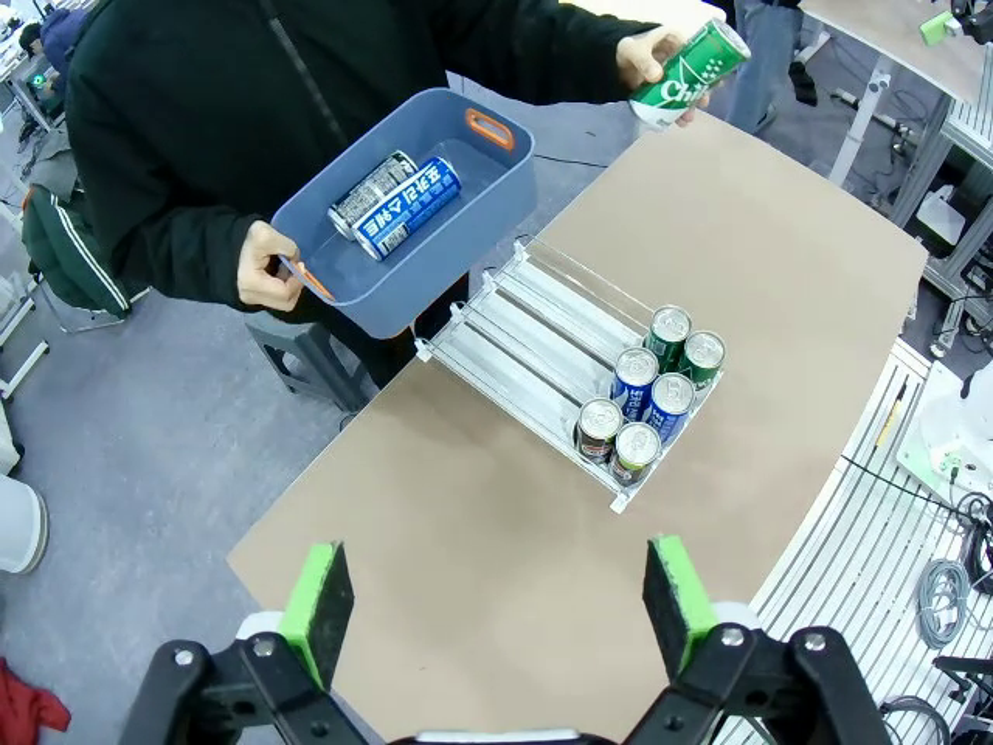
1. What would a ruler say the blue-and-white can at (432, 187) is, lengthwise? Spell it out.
Five inches
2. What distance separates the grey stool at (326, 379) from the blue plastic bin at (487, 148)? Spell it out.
Forty-four inches
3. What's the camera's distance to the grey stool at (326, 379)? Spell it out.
Sixty-four inches
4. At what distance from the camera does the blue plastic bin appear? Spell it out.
Twenty-six inches
